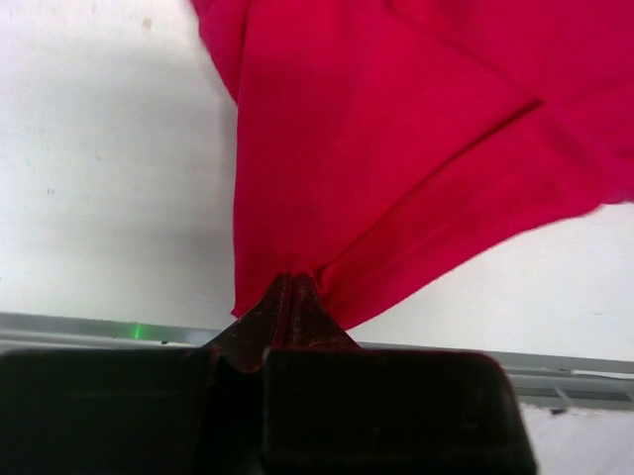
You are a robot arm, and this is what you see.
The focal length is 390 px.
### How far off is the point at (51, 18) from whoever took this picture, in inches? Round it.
5 in.

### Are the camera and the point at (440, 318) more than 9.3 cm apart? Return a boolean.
True

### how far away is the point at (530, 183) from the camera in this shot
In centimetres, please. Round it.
18 cm.

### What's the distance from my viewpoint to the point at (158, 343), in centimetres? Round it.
21 cm.

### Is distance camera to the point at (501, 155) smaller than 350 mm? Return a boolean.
True

